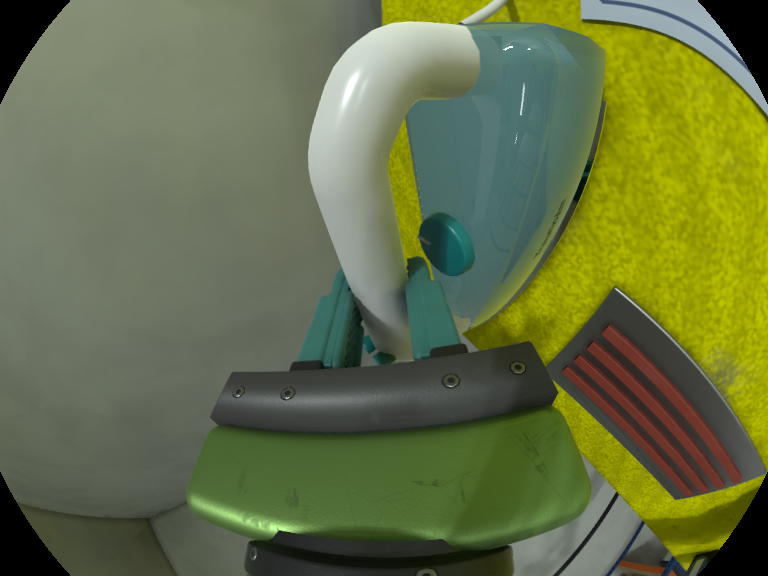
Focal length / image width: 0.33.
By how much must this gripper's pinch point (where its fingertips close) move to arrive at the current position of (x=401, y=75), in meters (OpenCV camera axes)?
(0.005, -0.062, -0.094)

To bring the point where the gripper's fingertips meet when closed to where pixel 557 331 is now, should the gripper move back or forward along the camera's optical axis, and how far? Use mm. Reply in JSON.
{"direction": "forward", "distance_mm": 45}

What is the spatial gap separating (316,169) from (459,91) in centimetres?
6.6

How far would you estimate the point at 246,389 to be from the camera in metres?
0.065

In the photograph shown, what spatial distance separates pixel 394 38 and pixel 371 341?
165 mm

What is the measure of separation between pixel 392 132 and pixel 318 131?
2.4 centimetres

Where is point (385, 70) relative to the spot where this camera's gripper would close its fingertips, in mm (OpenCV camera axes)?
(0, -62, -96)

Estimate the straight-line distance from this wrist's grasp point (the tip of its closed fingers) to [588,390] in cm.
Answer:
22.1

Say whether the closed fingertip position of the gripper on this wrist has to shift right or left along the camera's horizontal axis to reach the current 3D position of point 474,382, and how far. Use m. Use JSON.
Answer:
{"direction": "right", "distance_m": 0.022}

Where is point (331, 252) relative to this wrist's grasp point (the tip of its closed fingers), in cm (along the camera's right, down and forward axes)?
(-9.2, -5.9, 28.6)

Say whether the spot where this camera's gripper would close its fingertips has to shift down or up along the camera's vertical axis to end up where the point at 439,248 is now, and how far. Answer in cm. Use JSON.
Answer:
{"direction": "up", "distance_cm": 2.0}

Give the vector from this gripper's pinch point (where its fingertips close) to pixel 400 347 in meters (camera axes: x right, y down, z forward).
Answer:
(0.010, 0.040, 0.003)

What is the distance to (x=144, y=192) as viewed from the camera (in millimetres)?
176

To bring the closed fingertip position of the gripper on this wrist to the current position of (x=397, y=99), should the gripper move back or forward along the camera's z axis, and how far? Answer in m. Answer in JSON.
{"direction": "back", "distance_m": 0.089}

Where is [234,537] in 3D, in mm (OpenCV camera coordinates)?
(-780, 1302, 709)

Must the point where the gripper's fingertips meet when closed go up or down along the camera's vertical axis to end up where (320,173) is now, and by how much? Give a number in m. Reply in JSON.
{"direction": "up", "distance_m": 0.034}

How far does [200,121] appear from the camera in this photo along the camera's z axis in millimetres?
176

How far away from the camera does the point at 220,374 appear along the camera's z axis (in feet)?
1.432

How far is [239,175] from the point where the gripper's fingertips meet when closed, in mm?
234

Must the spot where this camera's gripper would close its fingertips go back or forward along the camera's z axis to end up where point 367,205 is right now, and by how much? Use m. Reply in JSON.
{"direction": "back", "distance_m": 0.070}
